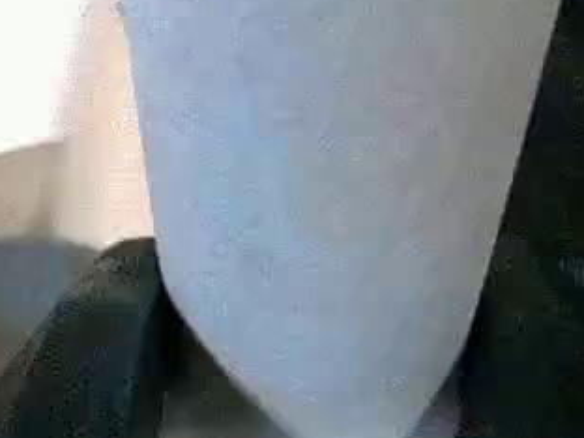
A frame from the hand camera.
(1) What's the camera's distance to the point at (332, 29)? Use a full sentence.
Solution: The point at (332, 29) appears at a camera distance of 54 mm.
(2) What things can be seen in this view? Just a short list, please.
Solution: Large pale tapering object, dark shapes on either side, beige surface, bright white patch
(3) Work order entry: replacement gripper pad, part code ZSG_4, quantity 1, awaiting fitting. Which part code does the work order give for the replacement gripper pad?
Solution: The work order gives the part code ZSG_4.
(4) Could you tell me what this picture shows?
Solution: A blurry close-up of a large, smooth, pale grey-blue shape that narrows to a rounded lower end, with dark areas on both sides and a bright patch at the upper left.
